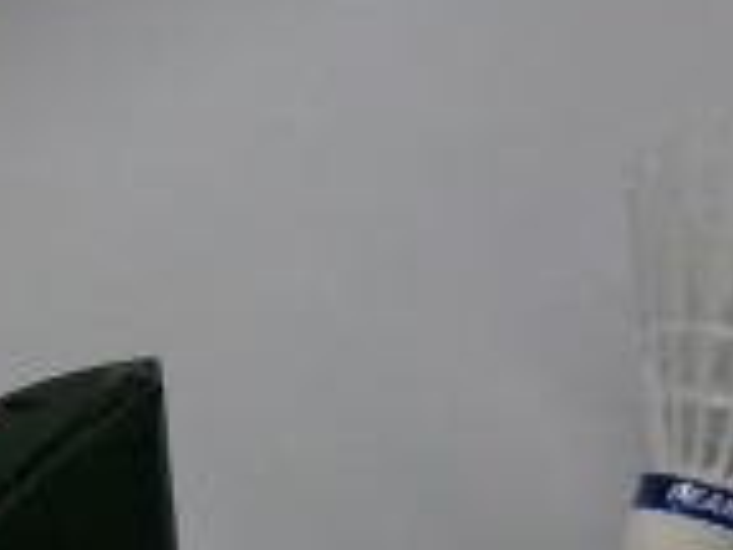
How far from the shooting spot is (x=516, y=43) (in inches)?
10.99

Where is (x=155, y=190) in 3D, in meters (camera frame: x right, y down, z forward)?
(-0.048, -0.020, 0.280)

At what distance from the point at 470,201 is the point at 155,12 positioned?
121mm

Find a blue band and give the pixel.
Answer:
(710, 506)

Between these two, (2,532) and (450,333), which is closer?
(2,532)

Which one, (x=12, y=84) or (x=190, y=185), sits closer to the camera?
(x=190, y=185)

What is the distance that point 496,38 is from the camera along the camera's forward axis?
0.28m

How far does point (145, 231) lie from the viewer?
273mm

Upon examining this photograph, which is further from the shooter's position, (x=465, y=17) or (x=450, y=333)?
(x=465, y=17)

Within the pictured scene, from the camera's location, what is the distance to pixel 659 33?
0.27 m

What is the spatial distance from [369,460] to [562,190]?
2.95 inches

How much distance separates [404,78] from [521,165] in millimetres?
45

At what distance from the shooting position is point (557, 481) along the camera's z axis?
0.668 feet

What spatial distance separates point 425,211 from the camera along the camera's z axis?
0.830 feet

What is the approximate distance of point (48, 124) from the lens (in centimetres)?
30.6

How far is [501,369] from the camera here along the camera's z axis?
0.22m

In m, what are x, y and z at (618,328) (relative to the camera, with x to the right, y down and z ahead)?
(0.051, 0.011, 0.220)

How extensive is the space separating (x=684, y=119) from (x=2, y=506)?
205 mm
